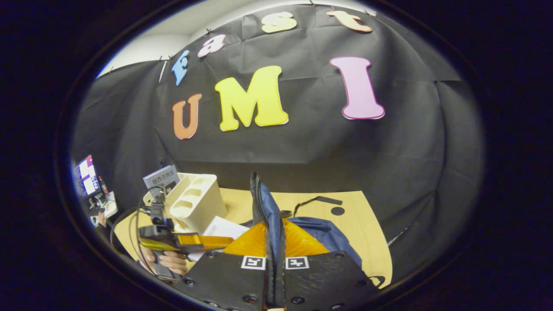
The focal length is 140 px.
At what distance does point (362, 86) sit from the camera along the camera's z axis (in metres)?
0.34

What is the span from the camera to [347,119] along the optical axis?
1.383ft

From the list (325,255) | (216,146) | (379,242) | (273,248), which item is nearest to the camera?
(325,255)

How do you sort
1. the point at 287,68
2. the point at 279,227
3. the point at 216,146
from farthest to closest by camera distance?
the point at 216,146 > the point at 287,68 > the point at 279,227

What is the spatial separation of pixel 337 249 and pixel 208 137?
2.532 feet

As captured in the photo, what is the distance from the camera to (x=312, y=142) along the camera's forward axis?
50.9 cm

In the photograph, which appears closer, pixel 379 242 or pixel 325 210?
pixel 379 242

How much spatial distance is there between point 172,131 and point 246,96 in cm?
66.4

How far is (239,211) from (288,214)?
203 millimetres

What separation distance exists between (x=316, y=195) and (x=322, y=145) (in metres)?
0.26

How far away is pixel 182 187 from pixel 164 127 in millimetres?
734

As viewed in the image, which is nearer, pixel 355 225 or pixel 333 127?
pixel 355 225

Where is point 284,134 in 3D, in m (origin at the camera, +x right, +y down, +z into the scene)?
(0.042, -0.153, 0.537)

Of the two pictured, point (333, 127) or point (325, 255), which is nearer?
point (325, 255)

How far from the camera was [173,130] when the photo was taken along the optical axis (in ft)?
2.60

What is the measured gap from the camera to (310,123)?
0.48 m

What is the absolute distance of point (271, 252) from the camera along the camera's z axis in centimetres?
8.3

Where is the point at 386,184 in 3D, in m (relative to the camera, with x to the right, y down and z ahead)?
(0.481, 0.077, 0.461)

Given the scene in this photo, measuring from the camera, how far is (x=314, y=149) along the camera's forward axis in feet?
1.69

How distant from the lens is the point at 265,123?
55.1cm

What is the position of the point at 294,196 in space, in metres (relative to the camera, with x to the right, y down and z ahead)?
(0.094, 0.142, 0.629)

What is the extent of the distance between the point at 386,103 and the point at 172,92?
128.7cm

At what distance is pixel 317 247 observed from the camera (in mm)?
85
